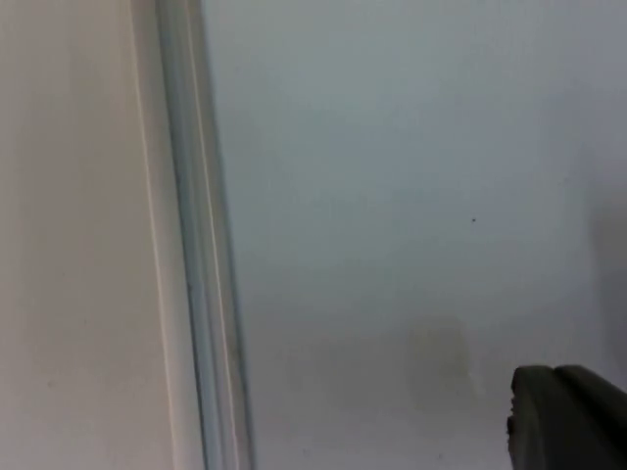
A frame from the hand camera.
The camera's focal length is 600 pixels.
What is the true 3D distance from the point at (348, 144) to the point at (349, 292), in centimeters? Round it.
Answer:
Best guess: 4 cm.
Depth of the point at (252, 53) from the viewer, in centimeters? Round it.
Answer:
It's 16 cm away.
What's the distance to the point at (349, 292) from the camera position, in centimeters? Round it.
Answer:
Its depth is about 15 cm.
